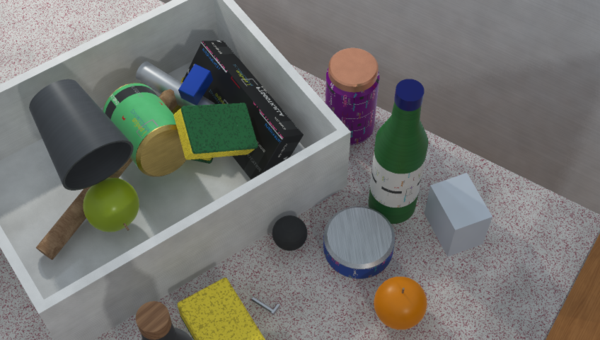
| deeper of the can @ (146, 128) and the surface at (266, 22) | surface at (266, 22) |
| deeper of the surface at (451, 93) and the hex key @ (266, 307) | surface at (451, 93) |
| deeper of the bottle @ (400, 156) and the surface at (575, 294) | surface at (575, 294) |
| the ball @ (289, 233) camera distance (millimetres) | 1069 |
| the surface at (238, 132) observed depth (millimetres) | 1086 |
| point-to-point distance the ball @ (289, 233)–the bottle @ (400, 156) (millimetres) | 168 |
| depth to the surface at (230, 247) (millimetres) | 1079 |
| measured depth of the surface at (464, 202) (millimetres) | 1060 |
